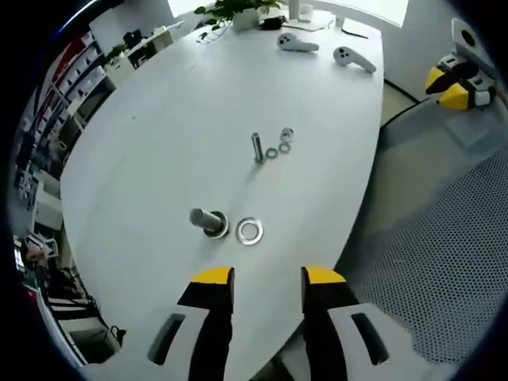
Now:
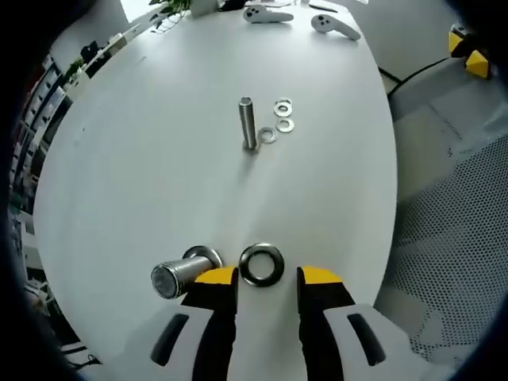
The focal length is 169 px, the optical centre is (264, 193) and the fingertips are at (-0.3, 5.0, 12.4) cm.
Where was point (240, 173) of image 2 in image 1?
[247, 178]
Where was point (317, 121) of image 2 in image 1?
[311, 147]
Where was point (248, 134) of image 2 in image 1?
[257, 152]
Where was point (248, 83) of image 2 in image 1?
[267, 111]
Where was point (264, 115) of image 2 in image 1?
[271, 140]
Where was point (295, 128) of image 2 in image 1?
[294, 150]
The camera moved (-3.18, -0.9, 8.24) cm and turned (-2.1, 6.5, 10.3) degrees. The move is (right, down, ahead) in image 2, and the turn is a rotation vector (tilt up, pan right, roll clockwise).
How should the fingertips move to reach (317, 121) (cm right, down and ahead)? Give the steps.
Match in image 1: (311, 147)
Lens distortion: too large to triangulate
Depth ≈ 17.1 cm
Right of the camera ≈ 6.0 cm
Down from the camera ≈ -8.2 cm
From the fingertips = (right, down, depth) - fingertips = (6.0, -8.2, 17.1) - (-0.3, 5.0, 12.4) = (6.3, -13.2, 4.7) cm
Between the fingers? no
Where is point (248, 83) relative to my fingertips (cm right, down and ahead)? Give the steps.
Match in image 1: (267, 111)
Lens distortion: too large to triangulate
Depth ≈ 19.0 cm
Right of the camera ≈ -2.1 cm
Down from the camera ≈ -14.7 cm
From the fingertips = (right, down, depth) - fingertips = (-2.1, -14.7, 19.0) - (-0.3, 5.0, 12.4) = (-1.8, -19.7, 6.6) cm
Between the fingers? no
